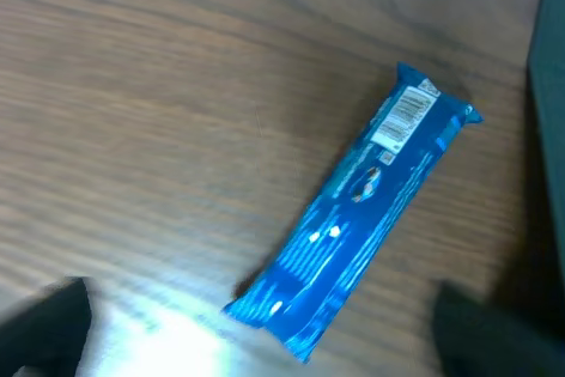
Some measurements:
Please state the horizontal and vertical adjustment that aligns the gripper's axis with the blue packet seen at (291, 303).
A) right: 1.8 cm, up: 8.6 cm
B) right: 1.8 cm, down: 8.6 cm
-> B
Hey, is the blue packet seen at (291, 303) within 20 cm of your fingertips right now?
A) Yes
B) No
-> A
